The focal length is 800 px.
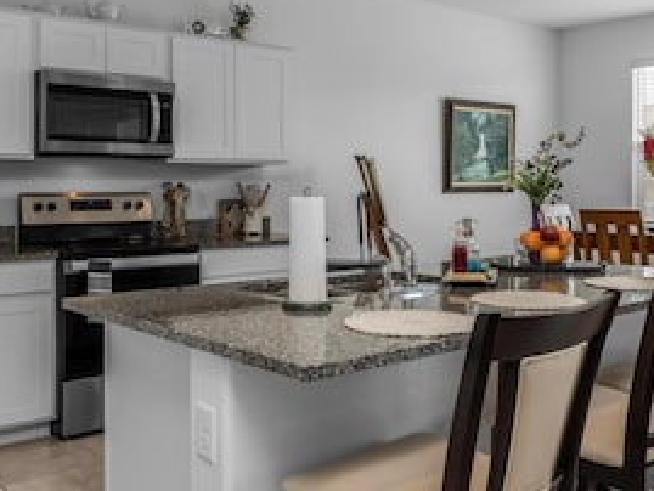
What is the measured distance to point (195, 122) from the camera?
461 centimetres

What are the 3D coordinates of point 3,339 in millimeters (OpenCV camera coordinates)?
(-1476, 420, 3741)

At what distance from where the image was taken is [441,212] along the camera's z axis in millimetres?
6500

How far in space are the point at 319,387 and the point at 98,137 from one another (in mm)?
2676

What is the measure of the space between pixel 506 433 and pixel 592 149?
20.4ft

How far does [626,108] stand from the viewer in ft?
22.6

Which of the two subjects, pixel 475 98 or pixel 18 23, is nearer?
pixel 18 23

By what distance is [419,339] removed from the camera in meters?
1.71

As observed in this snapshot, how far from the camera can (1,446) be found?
12.7 feet

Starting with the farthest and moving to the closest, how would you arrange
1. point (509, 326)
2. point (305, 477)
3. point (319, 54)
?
point (319, 54) > point (305, 477) > point (509, 326)

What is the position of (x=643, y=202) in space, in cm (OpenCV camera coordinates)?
(271, -37, 680)

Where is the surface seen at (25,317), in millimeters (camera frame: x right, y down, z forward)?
(-1401, 326, 3800)

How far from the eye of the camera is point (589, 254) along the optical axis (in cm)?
518

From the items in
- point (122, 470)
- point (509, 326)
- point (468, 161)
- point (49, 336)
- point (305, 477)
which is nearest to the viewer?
point (509, 326)

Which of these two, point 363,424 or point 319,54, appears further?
point 319,54

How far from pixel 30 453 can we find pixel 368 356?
2.72 meters

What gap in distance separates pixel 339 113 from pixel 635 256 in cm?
225

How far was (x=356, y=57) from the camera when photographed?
5.85 meters

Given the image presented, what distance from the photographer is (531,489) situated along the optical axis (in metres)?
1.56

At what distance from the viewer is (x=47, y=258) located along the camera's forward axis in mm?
3815

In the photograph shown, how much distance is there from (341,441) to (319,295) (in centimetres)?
37

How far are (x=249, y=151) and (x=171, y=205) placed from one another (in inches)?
22.2

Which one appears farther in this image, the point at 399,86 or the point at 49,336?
the point at 399,86
